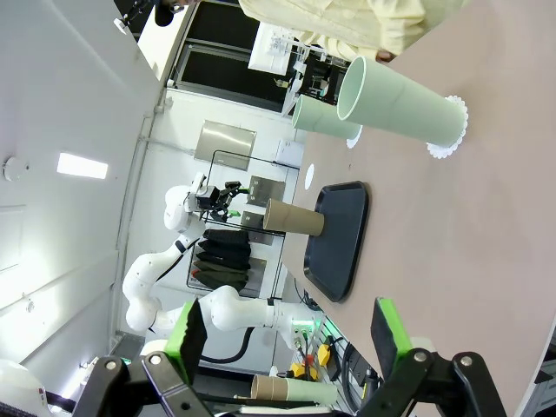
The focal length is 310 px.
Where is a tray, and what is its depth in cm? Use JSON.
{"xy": [340, 235], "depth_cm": 72.3}
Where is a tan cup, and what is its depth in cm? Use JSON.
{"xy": [294, 217], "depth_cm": 83.8}
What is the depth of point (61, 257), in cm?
240.1
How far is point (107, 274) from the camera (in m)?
3.691
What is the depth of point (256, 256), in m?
4.620
